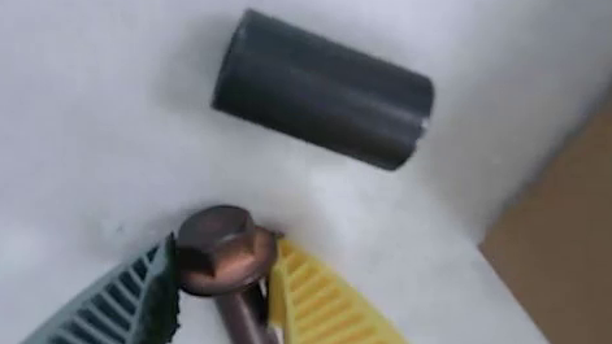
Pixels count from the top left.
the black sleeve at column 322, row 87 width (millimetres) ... 18
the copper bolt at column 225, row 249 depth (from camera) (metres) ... 0.11
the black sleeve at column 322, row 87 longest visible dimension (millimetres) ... 35
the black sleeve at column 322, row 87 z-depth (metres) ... 0.10
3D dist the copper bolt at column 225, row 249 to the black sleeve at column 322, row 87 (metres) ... 0.04
